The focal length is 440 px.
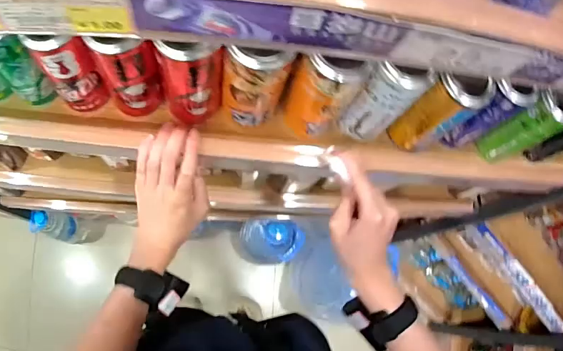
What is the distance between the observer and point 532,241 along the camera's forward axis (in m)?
0.864

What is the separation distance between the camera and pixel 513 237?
92.8cm

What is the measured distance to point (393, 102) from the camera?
1.184 feet

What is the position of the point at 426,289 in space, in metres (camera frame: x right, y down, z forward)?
(0.462, 0.366, 1.313)

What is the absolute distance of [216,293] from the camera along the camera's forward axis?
4.483 ft

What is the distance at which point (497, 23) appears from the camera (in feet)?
0.619

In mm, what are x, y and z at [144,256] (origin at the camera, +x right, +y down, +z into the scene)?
(-141, 88, 442)

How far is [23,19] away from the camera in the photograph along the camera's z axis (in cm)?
17.3

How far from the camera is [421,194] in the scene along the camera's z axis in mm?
724

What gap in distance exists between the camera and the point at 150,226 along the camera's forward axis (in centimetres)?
43.7

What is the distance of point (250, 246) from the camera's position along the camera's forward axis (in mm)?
1181

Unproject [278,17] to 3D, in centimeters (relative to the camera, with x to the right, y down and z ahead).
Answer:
(0.0, -6.8, 18.1)
